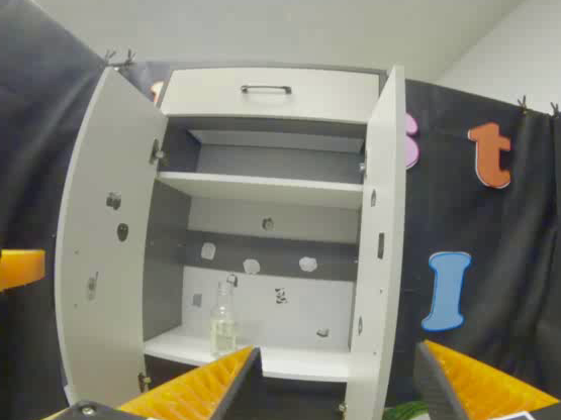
farther from camera (the spot at pixel (331, 156) vs the spot at pixel (160, 242)): spot at pixel (331, 156)
the spot at pixel (80, 194)/the spot at pixel (293, 361) farther from lens: spot at pixel (293, 361)
depth at the bottle located at (222, 323) (centimeters): 64
